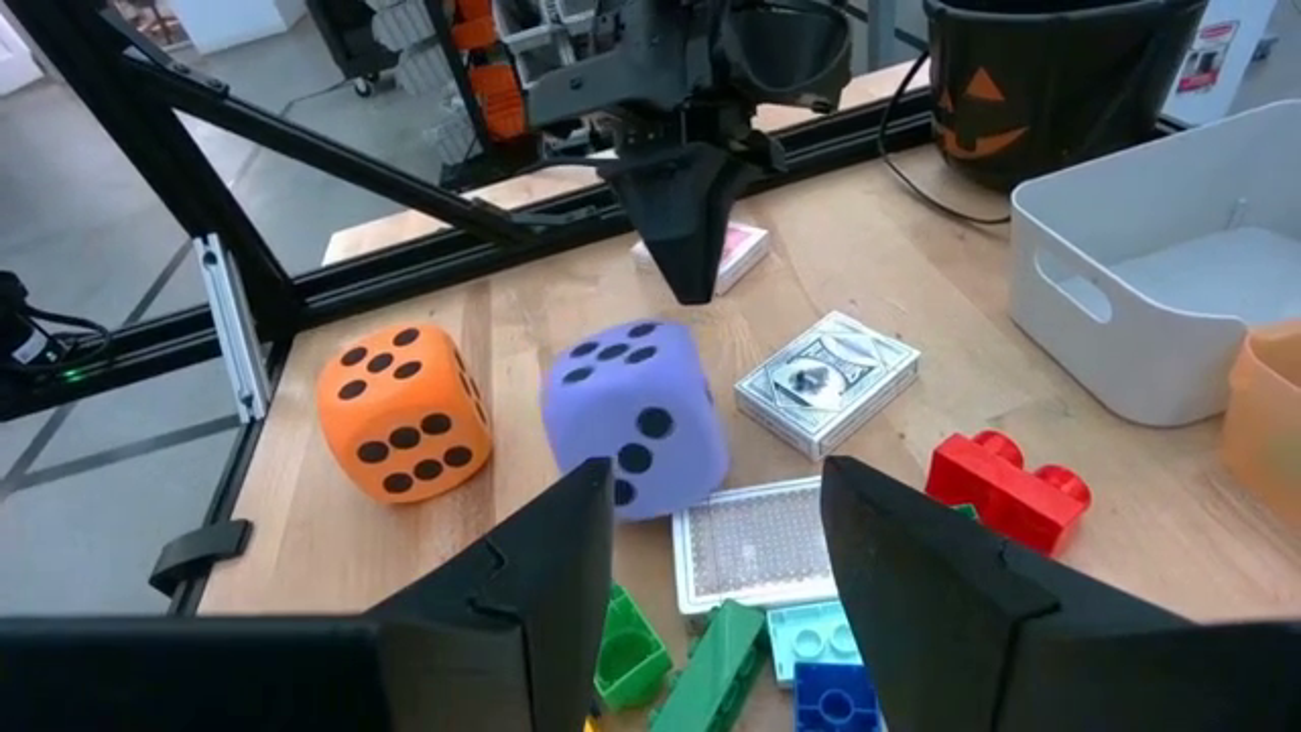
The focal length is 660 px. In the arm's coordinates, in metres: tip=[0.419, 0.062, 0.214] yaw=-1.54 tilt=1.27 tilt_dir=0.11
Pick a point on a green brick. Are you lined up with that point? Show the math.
Green brick: at (635, 663)
Going straight down, the gripper lands: below the image
Offset right in the image ≈ -0.066 m
Offset up in the image ≈ 0.063 m
Image right, in the arm's axes = (cos(yaw), sin(yaw)) = (cos(-1.54), sin(-1.54)) = (0.031, -1.000)
Image up, in the arm's axes = (-sin(yaw), cos(yaw)) = (1.000, 0.031)
Move = offset right × image right + offset up × image up = -0.066 × (0.031, -1.000) + 0.063 × (1.000, 0.031) = (0.061, 0.068) m
New position = tip + move = (0.419, 0.062) + (0.061, 0.068) = (0.480, 0.130) m
Distance to move = √(0.061² + 0.068²) = 0.091 m
Lined up (within 0.02 m)? 0.091 ≥ 0.02, so no
